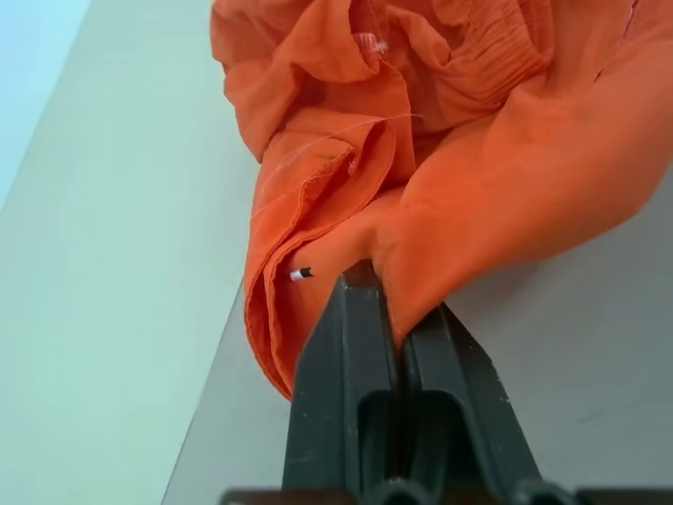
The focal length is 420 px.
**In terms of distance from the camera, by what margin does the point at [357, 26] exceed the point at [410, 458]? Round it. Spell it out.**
nine centimetres

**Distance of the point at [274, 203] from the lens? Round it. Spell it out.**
fourteen centimetres

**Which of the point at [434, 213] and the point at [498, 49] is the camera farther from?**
the point at [498, 49]

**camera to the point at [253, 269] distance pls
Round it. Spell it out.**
thirteen centimetres

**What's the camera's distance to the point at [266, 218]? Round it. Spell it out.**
fourteen centimetres

